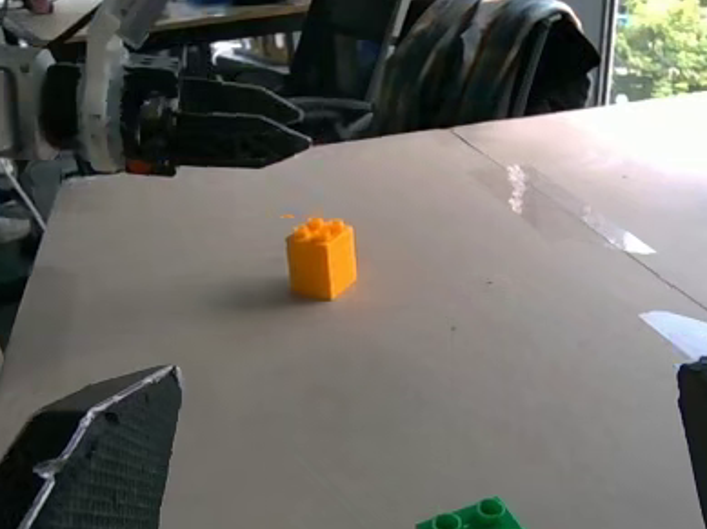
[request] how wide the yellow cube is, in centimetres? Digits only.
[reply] 4.2
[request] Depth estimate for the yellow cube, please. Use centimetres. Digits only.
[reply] 43.2
